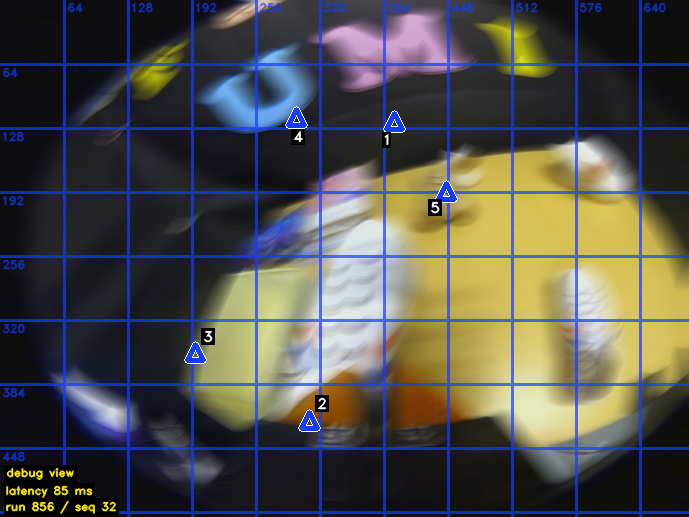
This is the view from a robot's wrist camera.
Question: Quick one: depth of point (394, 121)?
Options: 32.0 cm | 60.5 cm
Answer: 60.5 cm

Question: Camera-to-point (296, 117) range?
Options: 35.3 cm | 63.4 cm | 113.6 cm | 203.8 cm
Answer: 63.4 cm

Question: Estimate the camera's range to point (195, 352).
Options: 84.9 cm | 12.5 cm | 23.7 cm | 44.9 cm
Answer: 84.9 cm

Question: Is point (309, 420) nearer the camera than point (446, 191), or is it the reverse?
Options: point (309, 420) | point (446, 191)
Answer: point (309, 420)

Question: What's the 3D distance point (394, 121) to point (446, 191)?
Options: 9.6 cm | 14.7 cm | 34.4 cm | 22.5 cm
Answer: 34.4 cm

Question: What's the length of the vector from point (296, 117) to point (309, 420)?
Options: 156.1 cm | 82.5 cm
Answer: 82.5 cm

